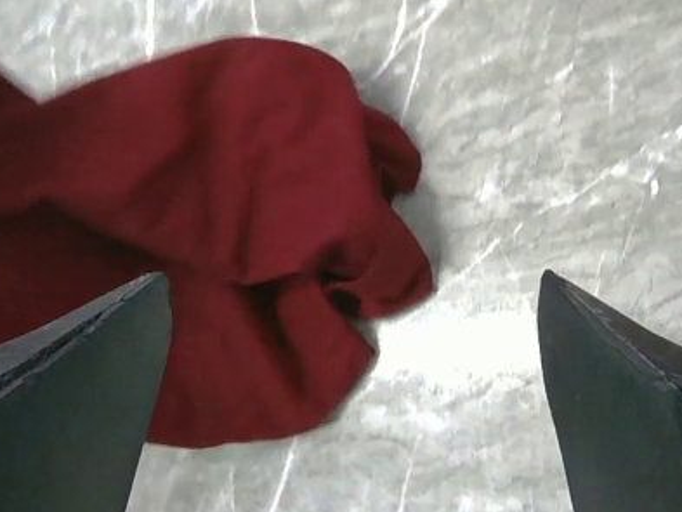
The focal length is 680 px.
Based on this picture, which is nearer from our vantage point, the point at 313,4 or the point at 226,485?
the point at 226,485

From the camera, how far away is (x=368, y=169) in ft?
1.238

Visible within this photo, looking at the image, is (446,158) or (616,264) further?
(446,158)

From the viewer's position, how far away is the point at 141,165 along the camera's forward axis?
387 mm

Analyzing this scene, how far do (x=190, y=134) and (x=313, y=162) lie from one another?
7.5cm

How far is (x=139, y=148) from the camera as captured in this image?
15.32 inches

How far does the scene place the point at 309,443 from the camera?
15.88 inches

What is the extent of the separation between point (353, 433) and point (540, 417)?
10.7 centimetres

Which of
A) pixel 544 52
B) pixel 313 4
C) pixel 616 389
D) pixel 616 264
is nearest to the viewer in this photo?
pixel 616 389

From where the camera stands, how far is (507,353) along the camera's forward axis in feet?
1.154

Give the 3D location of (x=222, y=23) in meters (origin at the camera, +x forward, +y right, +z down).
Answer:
(0.527, -0.093, -0.183)

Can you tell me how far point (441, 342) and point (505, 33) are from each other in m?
0.185

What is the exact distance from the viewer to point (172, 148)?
39.2 cm

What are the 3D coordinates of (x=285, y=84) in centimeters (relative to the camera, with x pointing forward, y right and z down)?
(40.1, -3.3, -10.3)

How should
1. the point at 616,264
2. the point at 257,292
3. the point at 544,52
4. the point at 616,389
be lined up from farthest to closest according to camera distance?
the point at 257,292
the point at 544,52
the point at 616,264
the point at 616,389

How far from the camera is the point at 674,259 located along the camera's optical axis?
317 millimetres

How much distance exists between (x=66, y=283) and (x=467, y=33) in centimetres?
27.7

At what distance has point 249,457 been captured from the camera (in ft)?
1.389

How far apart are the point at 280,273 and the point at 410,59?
159 mm

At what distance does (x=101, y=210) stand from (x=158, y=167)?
39mm

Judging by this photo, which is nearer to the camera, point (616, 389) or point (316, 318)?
point (616, 389)

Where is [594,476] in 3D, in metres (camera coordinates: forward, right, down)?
(0.109, 0.040, 0.035)

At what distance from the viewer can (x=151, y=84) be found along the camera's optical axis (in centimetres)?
39.8
